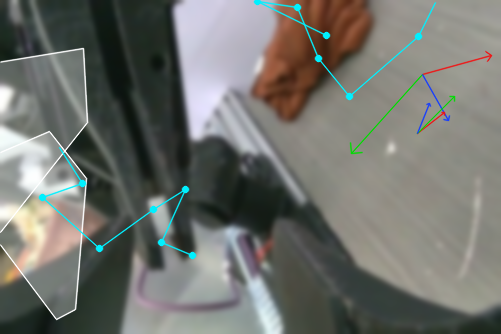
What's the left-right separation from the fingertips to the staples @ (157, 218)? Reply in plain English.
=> From here, 1.7 centimetres left.
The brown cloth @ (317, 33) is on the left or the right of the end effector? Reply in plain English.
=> Should be right.
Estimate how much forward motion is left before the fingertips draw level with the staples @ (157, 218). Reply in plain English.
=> About 1.0 centimetres, forward only.
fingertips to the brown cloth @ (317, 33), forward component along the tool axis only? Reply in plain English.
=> 38.6 centimetres forward.
